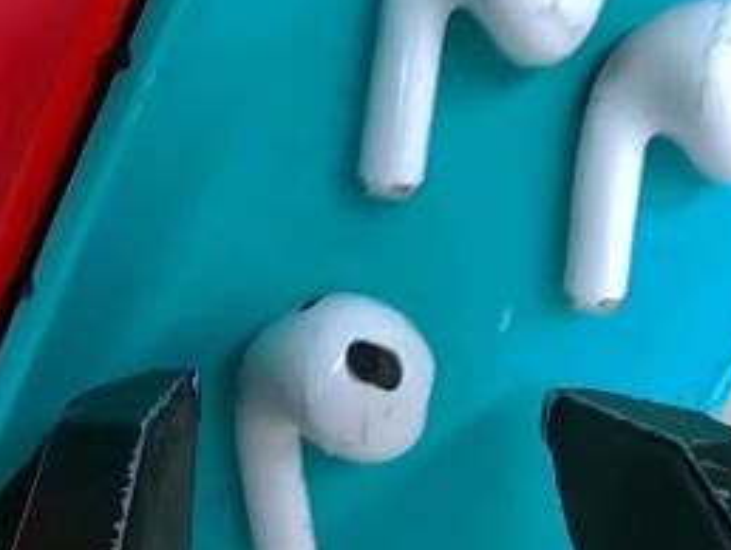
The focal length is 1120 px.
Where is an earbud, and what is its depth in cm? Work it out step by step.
Location: (321, 401)
Edges: (244, 510), (397, 309)
Apparent size = sqrt((397 - 244)^2 + (510 - 309)^2) = 253 px
Physical size: about 2.3 cm
Depth = focal length * physical size / apparent size = 1120 * 2.3 / 253 = 10.2 cm
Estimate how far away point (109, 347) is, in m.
0.10
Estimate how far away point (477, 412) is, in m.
0.11
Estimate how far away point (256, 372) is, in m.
0.10
